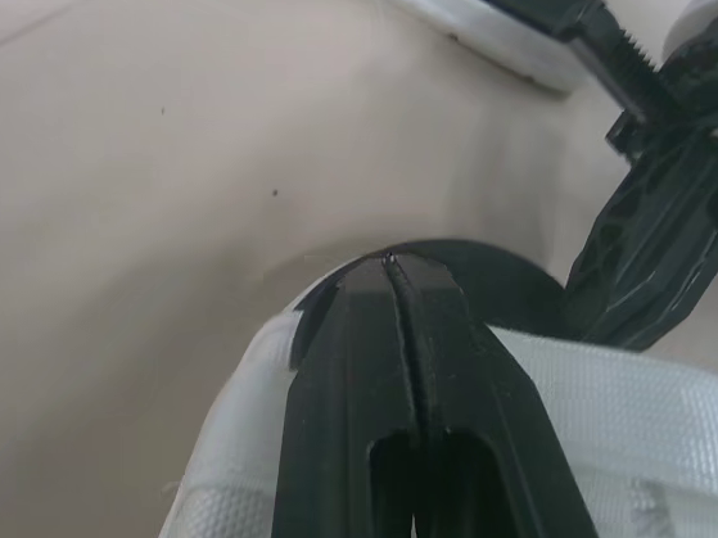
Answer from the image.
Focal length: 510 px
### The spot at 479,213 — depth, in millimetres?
216 mm from the camera.

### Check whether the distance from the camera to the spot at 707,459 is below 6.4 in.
Yep

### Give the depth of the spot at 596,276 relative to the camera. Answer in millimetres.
Maybe 144 mm.

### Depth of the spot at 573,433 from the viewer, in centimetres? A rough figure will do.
Around 9 cm.

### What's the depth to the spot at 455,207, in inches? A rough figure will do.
Depth: 8 in.

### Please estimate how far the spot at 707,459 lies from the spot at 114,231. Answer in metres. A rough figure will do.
About 0.15 m apart.

